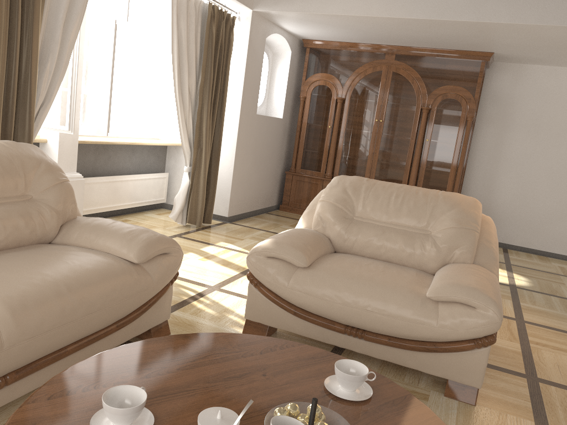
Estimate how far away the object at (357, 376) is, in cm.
150.2
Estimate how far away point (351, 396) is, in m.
1.506
